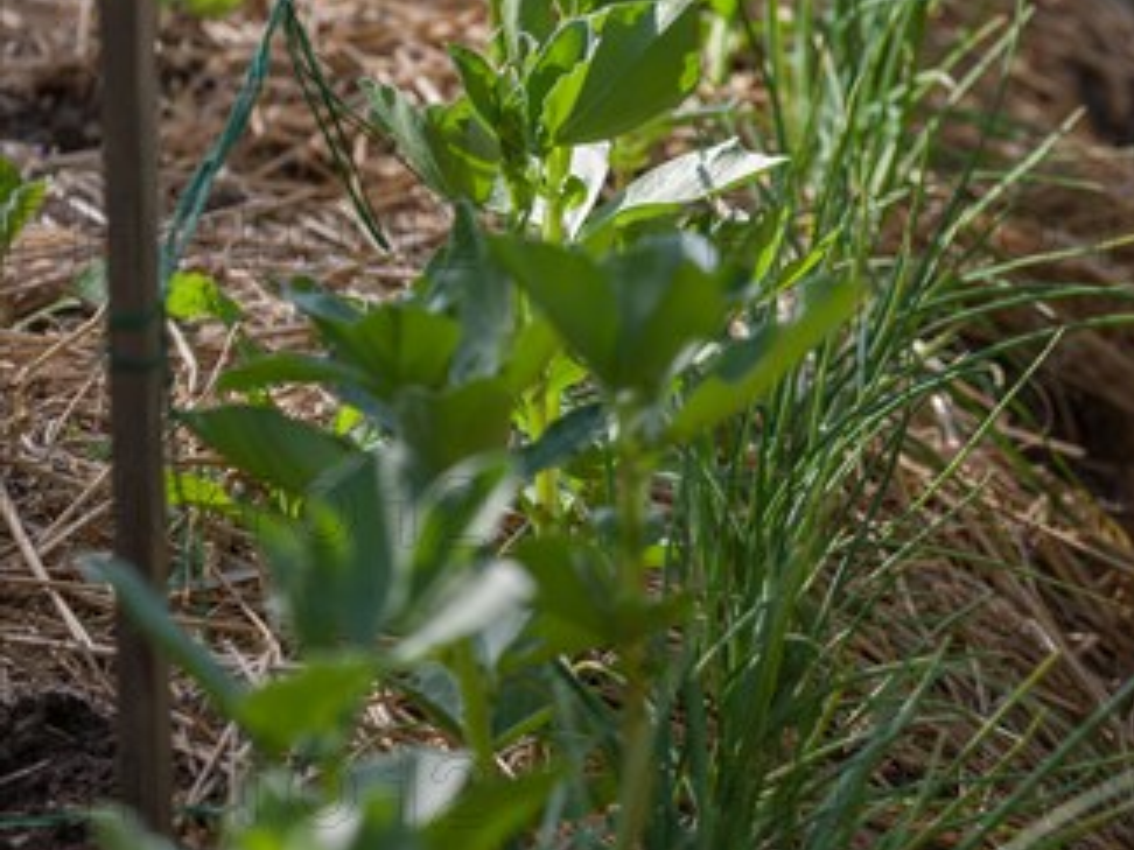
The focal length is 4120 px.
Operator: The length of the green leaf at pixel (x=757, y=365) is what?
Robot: 0.08 meters
